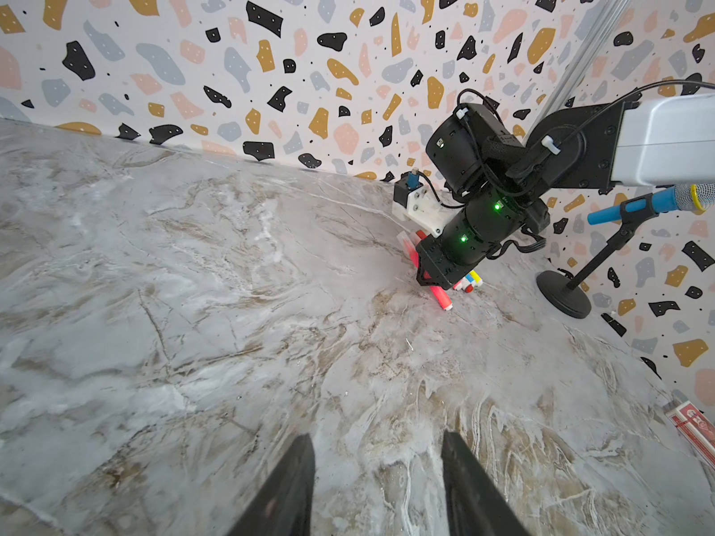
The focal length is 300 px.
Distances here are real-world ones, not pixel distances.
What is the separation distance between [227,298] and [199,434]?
13.8 centimetres

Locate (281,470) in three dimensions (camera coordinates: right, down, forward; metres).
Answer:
(-0.019, 0.049, 0.079)

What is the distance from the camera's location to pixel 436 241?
379mm

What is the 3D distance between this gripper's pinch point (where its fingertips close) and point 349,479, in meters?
0.205

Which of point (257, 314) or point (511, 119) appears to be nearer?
point (257, 314)

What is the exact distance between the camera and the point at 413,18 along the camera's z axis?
541 mm

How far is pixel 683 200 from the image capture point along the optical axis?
0.408m

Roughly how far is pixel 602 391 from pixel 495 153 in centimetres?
40.1

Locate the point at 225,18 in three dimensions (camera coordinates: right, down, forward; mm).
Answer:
(-192, -341, 471)

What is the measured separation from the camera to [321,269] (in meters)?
0.431

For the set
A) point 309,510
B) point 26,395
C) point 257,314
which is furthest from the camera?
point 257,314

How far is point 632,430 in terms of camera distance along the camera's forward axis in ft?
1.290

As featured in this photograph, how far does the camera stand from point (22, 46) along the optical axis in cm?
43.3

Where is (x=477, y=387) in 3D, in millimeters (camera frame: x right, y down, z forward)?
(152, 143, 368)

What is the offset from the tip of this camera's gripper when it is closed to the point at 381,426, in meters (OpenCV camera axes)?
(0.017, 0.097, 0.206)

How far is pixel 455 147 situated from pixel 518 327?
31.6 centimetres

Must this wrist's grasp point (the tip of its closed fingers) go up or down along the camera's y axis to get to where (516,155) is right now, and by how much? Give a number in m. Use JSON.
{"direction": "up", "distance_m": 0.150}

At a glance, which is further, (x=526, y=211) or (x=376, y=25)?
(x=376, y=25)

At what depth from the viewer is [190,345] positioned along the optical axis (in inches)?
11.93

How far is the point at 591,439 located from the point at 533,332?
0.516 feet

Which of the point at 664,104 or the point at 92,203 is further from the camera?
the point at 92,203

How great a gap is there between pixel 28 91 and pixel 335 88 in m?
0.435

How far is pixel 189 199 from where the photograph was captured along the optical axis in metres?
0.447

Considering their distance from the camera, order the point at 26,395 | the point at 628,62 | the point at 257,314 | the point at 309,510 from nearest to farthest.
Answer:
the point at 309,510, the point at 26,395, the point at 257,314, the point at 628,62

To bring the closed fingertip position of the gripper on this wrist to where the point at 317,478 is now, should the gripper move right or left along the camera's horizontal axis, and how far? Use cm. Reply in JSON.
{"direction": "left", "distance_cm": 4.1}

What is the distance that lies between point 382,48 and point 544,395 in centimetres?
60.1

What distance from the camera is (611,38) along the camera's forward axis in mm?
638
